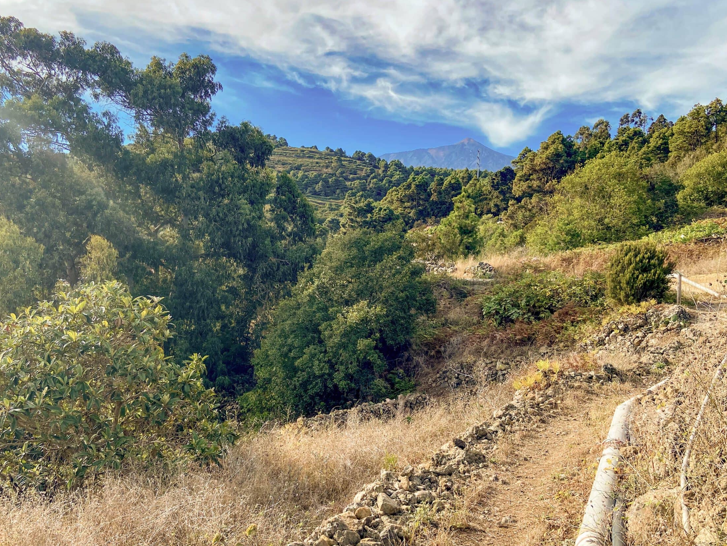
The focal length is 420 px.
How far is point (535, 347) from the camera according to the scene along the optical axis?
10.7 metres

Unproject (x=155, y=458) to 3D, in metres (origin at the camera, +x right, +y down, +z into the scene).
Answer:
(-2.57, 2.30, 5.19)

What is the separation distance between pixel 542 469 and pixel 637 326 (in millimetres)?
6692

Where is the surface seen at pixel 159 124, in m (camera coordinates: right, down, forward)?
(-8.46, -6.14, 17.86)

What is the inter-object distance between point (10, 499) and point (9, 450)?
1013mm

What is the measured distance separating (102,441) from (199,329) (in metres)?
10.9

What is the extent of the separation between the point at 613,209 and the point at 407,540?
2225 centimetres

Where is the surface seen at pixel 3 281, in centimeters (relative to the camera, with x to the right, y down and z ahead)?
(-1033, 26, 1227)

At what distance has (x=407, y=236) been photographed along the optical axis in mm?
17540

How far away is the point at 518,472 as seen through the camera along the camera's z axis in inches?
177

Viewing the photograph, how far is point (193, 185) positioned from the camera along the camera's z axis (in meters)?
16.6

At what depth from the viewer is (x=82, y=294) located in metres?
5.72

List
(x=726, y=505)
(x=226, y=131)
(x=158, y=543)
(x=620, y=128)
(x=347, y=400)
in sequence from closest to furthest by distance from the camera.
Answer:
1. (x=726, y=505)
2. (x=158, y=543)
3. (x=347, y=400)
4. (x=226, y=131)
5. (x=620, y=128)

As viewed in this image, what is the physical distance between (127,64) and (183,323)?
35.6 feet

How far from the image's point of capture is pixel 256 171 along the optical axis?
63.6 ft

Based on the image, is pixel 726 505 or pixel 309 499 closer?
pixel 726 505

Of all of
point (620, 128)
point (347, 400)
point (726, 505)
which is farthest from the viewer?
point (620, 128)

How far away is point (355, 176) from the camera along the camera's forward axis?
80.5 metres

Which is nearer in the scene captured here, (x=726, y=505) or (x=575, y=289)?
(x=726, y=505)

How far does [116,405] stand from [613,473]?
5342 millimetres

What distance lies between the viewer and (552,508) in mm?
3626

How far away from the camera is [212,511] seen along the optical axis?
11.4 ft
